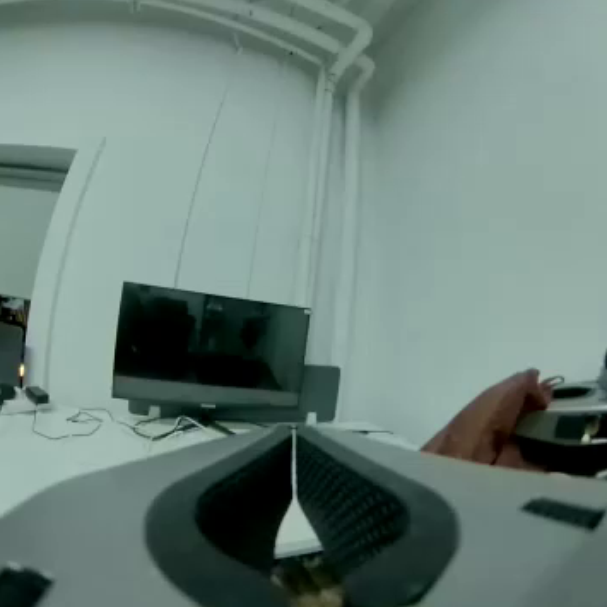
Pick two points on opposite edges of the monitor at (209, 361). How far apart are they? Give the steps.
Actual size ≈ 36.4 cm
Endpoints: (205, 407), (215, 294)
Size in pixels = √((215 − 205)² + (407 − 294)²) = 113 px
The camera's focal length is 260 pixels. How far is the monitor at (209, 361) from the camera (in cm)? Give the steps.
Distance = focal length × actual size ÷ size in pixels = 260 × 36.4 ÷ 113 = 83.8 cm
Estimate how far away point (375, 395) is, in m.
1.129
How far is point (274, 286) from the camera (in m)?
1.154
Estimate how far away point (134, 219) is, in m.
0.940
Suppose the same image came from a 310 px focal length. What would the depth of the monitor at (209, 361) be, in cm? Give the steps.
Distance = focal length × actual size ÷ size in pixels = 310 × 36.4 ÷ 113 = 99.9 cm
